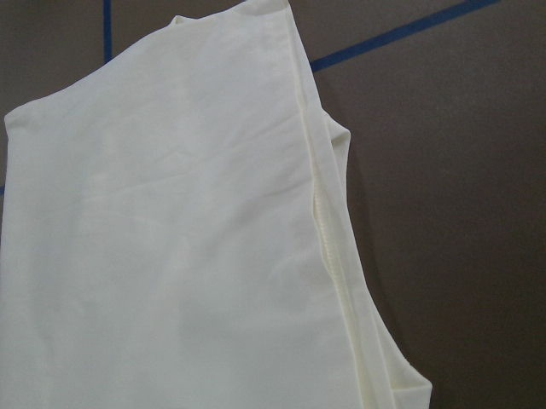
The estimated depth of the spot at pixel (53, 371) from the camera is 315 millimetres.
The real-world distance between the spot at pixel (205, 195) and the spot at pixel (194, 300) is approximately 80 millimetres.
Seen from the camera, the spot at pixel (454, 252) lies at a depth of 233 millimetres.
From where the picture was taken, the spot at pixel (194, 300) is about 286 millimetres away.
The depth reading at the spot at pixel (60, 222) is 357 millimetres.
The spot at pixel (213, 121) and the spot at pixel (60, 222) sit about 170 millimetres from each other.
